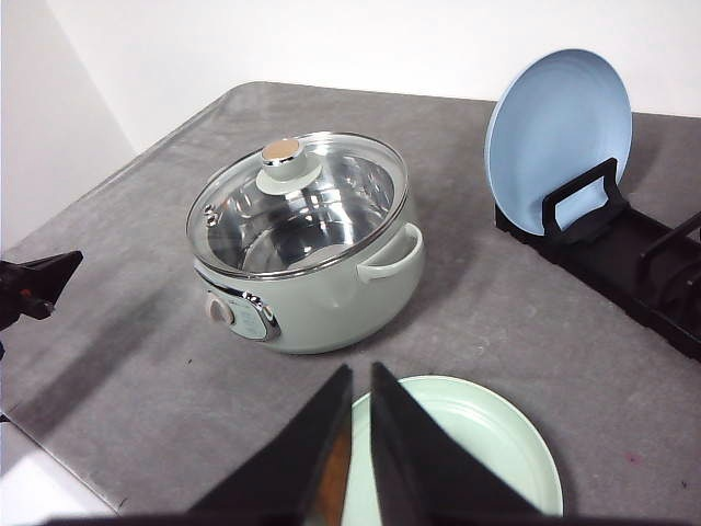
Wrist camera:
> How far away from the viewer does the spot at pixel [249, 396] sit?
The depth is 52.0 centimeters.
> Measure how far the spot at pixel [249, 396] and the spot at pixel [141, 64] are from each other.
Close to 113.6 centimeters.
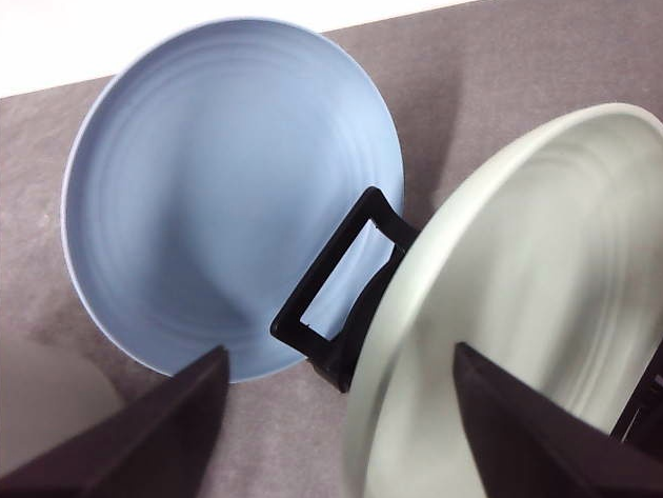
> How far away from the viewer does the spot at pixel [645, 141] sit?
The depth is 17.0 centimeters.
> Measure how far the spot at pixel [282, 266] and the spot at pixel [48, 107] are from each other.
Close to 49.5 centimeters.
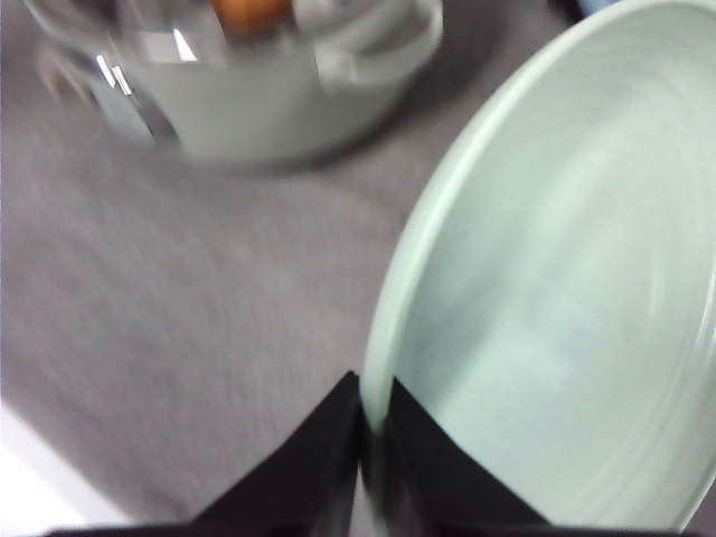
> How far away from the viewer does the spot at pixel [264, 135] sit?
The depth is 29.6 centimeters.
> Measure how far the spot at pixel [264, 135] and the spot at pixel [523, 275] are from each other.
Close to 19.7 centimeters.
